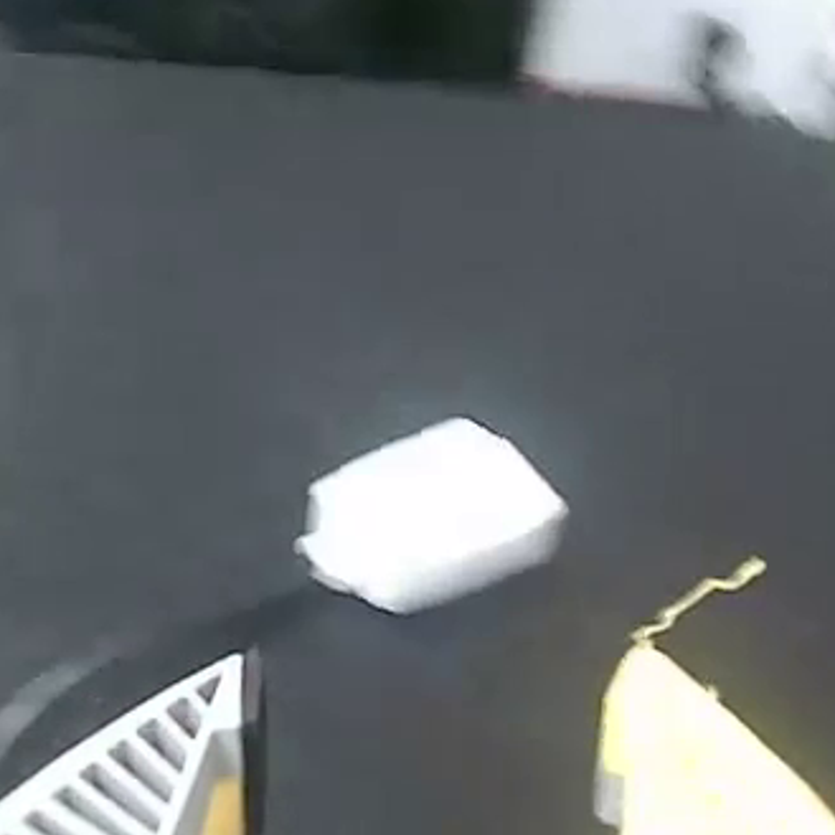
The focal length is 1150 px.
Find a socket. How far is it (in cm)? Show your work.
Pixel: (430, 513)
Opposite edges: (310, 571), (536, 472)
Size in the image = √((536 - 310)² + (571 - 472)²) = 247 px
Real size ≈ 6.2 cm
Distance = focal length × real size / size in the image = 1150 × 6.2 / 247 = 28.9 cm
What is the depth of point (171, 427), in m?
0.315
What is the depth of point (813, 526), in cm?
31.9
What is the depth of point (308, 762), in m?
0.253
